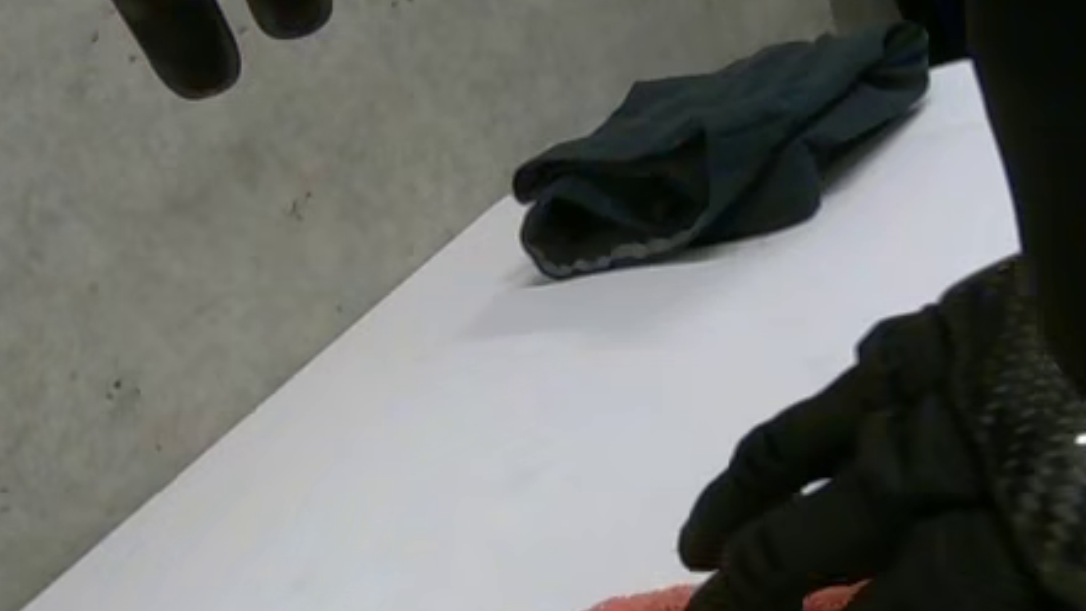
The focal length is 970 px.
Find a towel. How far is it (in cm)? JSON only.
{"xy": [715, 158], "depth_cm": 53.3}
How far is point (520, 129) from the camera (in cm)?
100.6
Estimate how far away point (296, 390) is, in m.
0.729
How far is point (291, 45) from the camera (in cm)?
80.1
